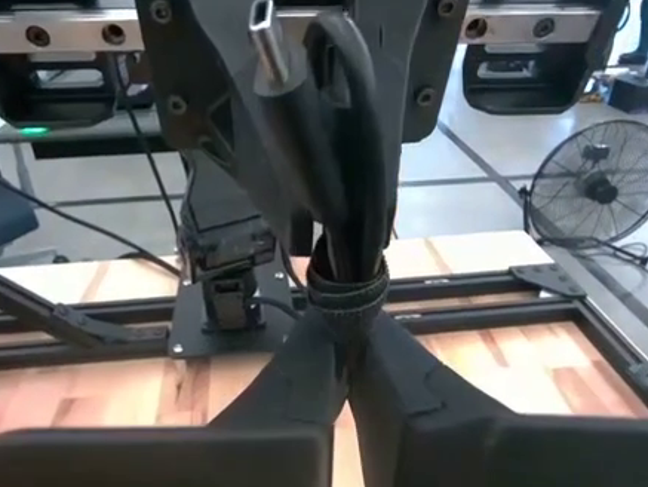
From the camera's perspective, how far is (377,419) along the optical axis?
0.245 feet

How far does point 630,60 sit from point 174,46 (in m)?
5.204

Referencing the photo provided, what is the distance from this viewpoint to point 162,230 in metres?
2.289

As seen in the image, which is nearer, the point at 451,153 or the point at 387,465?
the point at 387,465

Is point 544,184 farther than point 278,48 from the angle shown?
Yes

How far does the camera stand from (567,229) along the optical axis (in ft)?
7.034

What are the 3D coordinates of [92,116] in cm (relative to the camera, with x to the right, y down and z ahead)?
(-7.2, -3.9, 14.4)

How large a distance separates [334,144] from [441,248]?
58.6cm

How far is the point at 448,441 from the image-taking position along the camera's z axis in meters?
0.053

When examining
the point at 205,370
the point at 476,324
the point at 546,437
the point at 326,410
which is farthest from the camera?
the point at 476,324

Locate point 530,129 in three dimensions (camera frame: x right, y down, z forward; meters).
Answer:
(1.508, -0.833, 3.624)

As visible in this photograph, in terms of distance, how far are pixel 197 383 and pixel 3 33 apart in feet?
1.246

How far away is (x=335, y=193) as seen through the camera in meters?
0.077

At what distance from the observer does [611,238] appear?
2.112 metres

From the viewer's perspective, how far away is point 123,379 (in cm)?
45.1

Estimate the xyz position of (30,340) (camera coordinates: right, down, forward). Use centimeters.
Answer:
(-30.4, 10.1, 47.5)

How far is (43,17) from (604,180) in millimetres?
2261

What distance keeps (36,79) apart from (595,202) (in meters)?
2.271

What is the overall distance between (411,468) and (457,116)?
4.091m

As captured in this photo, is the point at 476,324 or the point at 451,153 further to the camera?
the point at 451,153

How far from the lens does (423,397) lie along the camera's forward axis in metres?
0.066

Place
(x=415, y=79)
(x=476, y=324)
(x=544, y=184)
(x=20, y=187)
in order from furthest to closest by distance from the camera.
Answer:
1. (x=544, y=184)
2. (x=20, y=187)
3. (x=476, y=324)
4. (x=415, y=79)

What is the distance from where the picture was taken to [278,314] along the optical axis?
1.647 feet
